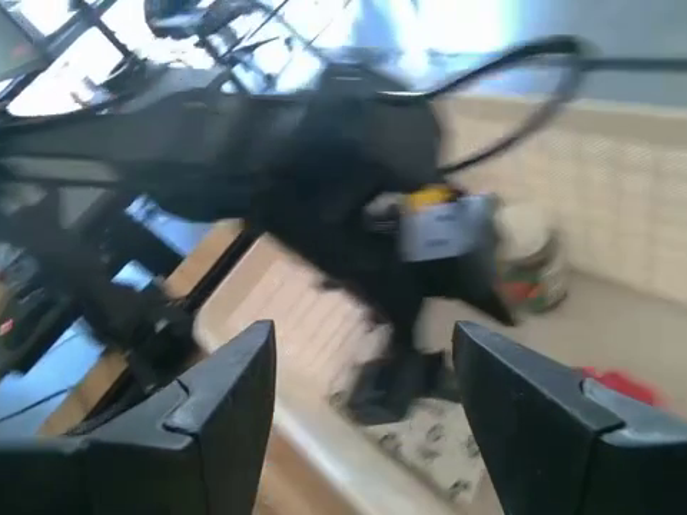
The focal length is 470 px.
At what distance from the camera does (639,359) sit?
1.353 feet

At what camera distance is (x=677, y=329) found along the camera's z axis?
410mm

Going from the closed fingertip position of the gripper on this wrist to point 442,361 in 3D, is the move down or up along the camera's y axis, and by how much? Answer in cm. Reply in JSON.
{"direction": "down", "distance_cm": 4.5}

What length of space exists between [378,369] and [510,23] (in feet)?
8.238

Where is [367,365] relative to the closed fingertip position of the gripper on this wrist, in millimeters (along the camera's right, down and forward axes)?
(7, 46, 169)

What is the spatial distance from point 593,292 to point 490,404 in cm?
43.4

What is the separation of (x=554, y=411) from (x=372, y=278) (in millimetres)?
216

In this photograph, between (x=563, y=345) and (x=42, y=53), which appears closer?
(x=563, y=345)

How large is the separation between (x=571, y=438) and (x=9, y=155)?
374mm

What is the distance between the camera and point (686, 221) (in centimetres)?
34.3

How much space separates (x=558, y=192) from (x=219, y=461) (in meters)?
0.409

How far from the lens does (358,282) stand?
286mm

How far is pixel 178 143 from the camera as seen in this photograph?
25.4 centimetres

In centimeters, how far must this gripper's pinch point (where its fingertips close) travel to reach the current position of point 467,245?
15.4

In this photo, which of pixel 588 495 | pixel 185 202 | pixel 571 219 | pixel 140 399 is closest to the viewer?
pixel 588 495

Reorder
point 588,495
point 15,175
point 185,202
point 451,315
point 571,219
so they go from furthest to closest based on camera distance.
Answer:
point 451,315 → point 571,219 → point 15,175 → point 185,202 → point 588,495

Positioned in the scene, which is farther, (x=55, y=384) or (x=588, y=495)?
(x=55, y=384)

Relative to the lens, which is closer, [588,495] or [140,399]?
[588,495]

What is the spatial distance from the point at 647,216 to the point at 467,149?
160 mm

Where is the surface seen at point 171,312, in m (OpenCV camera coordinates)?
(-0.270, 0.086, 0.721)

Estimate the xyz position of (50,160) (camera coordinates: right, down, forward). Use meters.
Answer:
(-0.193, -0.064, 0.299)

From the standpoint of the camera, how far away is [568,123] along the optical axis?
346 millimetres

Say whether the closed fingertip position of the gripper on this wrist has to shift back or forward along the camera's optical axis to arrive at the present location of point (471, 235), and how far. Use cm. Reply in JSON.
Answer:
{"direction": "forward", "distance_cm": 14.3}

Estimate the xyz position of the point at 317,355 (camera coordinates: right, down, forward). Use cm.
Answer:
(-2.8, 10.5, 49.8)

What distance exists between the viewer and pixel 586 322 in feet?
1.482

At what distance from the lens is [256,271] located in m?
0.422

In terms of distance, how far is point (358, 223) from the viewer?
0.896 feet
